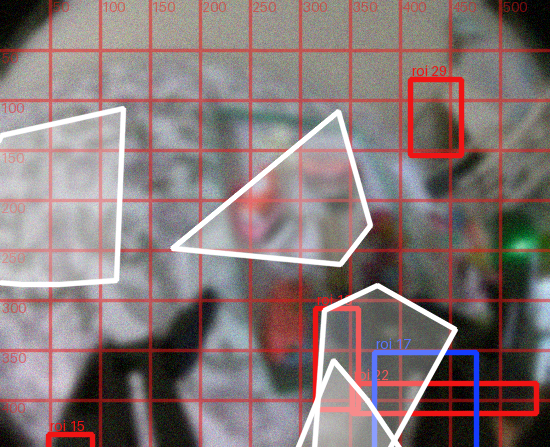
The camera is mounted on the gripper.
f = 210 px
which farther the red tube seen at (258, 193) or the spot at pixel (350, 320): the red tube seen at (258, 193)
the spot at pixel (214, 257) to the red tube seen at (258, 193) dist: 69 millimetres
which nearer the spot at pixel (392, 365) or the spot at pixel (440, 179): the spot at pixel (392, 365)
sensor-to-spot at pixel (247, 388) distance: 147 millimetres
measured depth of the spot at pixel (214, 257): 186 millimetres
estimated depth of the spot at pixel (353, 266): 228 millimetres
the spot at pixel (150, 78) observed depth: 254 millimetres
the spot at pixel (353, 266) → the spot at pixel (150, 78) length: 453 millimetres
